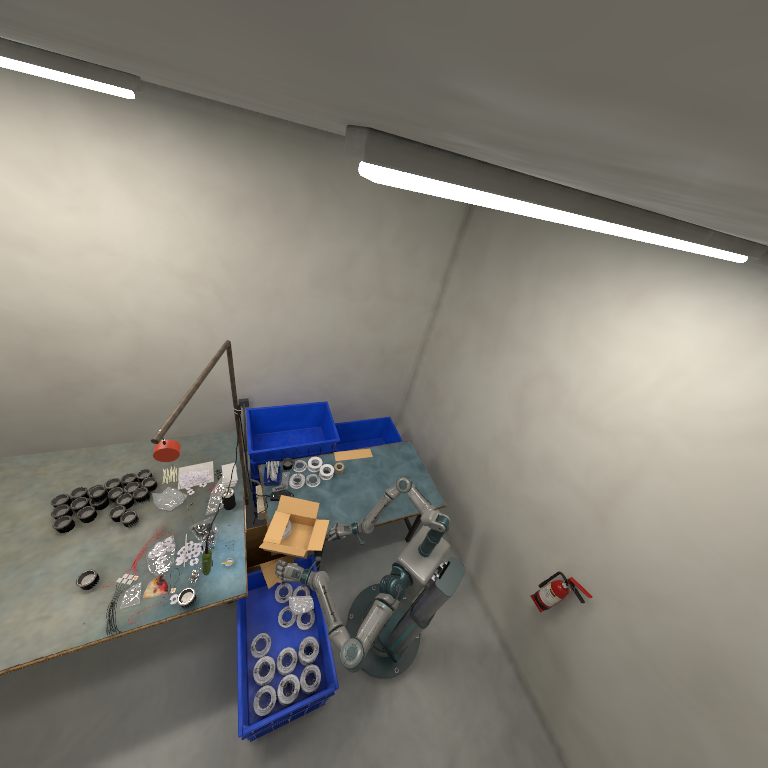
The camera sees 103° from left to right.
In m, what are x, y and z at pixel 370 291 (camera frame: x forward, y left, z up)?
(2.437, 0.109, 0.749)

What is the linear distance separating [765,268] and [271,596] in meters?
2.744

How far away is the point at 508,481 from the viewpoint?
2.116 meters

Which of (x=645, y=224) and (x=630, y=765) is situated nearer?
(x=645, y=224)

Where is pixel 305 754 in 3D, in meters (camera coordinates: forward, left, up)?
(1.670, 0.436, -2.057)

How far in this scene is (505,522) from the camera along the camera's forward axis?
7.113 feet

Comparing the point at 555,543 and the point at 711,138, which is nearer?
the point at 711,138

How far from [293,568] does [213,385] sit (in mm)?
1656

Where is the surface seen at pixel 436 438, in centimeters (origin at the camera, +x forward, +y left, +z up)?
(291.8, -50.9, -52.9)

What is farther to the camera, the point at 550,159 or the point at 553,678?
the point at 553,678

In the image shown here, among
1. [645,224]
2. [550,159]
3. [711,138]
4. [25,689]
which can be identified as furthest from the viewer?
[25,689]

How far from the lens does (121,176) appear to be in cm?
153.2

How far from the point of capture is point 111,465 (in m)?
1.927

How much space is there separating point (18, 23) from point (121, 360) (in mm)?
2401

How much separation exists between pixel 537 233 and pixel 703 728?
240.8 centimetres

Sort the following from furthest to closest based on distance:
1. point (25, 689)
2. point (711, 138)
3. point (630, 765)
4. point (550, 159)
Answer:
point (25, 689) > point (630, 765) > point (550, 159) > point (711, 138)

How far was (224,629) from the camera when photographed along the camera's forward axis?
2.001 m

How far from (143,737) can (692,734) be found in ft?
8.655

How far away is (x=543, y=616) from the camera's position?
192.3 cm

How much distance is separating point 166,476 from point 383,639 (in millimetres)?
1790

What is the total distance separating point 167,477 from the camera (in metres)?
1.942

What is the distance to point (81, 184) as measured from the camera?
1.500 meters

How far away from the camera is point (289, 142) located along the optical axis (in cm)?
167.8
